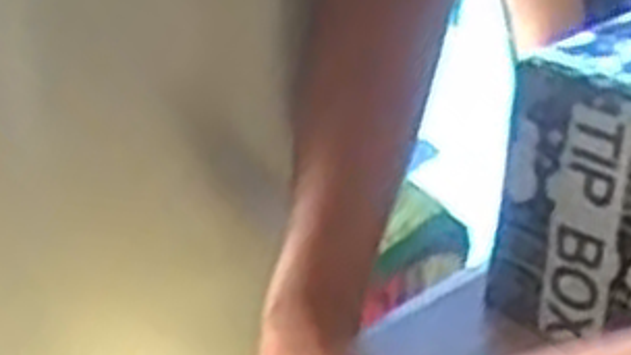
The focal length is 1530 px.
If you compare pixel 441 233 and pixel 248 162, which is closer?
pixel 248 162

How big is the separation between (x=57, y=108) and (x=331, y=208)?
0.604 feet

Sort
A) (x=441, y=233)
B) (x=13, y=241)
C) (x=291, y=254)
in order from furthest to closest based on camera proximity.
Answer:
(x=441, y=233) → (x=13, y=241) → (x=291, y=254)

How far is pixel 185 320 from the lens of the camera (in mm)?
1028

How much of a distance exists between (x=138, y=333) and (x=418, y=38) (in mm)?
267

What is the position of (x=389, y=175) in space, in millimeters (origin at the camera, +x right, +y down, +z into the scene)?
(47, -1, 969)

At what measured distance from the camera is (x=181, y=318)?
1025mm

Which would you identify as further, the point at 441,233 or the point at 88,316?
the point at 441,233

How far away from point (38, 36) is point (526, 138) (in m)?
0.308

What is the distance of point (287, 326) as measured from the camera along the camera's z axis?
851 millimetres

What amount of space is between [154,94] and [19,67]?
0.084 metres

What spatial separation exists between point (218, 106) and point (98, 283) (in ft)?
0.451

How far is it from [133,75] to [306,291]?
195 mm

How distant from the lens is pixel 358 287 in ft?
3.005

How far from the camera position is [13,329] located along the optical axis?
1.009 metres

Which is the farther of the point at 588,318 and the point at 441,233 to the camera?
the point at 441,233

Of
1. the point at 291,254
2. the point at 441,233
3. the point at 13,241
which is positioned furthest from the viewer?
the point at 441,233

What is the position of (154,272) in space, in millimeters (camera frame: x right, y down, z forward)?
(-104, 62, 1013)

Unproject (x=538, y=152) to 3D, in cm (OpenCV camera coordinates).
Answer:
(14.1, -1.5, 95.9)

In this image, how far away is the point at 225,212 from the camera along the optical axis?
3.334ft

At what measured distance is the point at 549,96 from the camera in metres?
0.945

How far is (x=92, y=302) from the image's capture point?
100.9 cm

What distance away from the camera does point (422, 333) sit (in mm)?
1074
